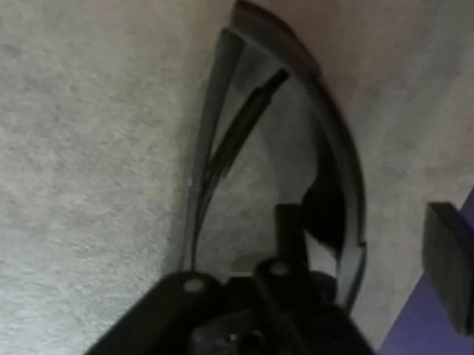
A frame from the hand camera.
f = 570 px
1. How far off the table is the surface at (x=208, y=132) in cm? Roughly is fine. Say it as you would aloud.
zero centimetres
